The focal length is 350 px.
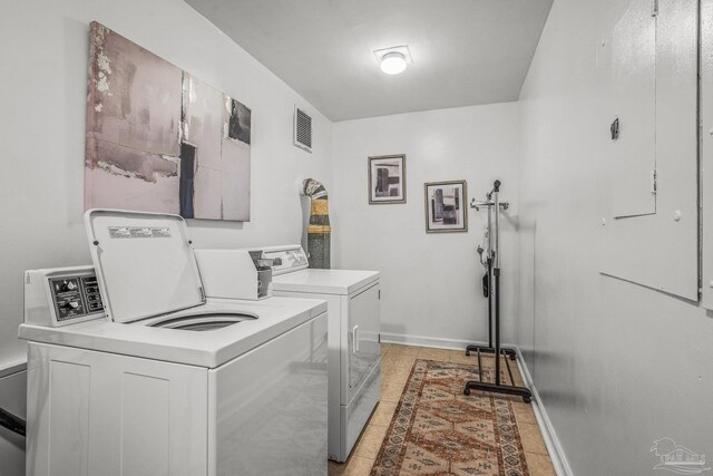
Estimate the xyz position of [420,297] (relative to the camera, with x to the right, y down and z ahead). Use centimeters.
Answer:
(69, 63, 373)

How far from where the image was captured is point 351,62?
2643mm

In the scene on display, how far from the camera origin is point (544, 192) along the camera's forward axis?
2.20 m

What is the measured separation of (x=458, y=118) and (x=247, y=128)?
2221mm

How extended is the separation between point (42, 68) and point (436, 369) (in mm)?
3163

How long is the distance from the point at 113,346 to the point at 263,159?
1870 millimetres

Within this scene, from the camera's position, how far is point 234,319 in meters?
1.51

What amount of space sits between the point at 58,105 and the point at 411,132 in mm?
3035

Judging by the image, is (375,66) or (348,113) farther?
(348,113)

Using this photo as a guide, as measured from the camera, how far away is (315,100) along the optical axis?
3.39m

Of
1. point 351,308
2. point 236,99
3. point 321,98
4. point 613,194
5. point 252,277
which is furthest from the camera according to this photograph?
point 321,98

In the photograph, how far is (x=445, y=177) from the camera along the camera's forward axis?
364 centimetres

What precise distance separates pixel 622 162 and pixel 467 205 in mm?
2498

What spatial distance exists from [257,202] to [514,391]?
7.57ft

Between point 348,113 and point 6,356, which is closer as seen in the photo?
point 6,356

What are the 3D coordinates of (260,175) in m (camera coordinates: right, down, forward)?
(-0.72, -0.47, 2.60)

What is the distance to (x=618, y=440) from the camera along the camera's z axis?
1085 mm

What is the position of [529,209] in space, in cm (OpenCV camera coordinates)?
(136, -23, 274)

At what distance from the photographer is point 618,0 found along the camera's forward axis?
43.7 inches

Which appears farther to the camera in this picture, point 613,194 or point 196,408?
point 613,194

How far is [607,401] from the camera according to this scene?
3.88 ft

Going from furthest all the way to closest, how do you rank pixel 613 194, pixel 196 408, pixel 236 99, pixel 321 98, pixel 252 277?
pixel 321 98, pixel 236 99, pixel 252 277, pixel 613 194, pixel 196 408

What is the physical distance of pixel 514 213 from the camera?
3443mm
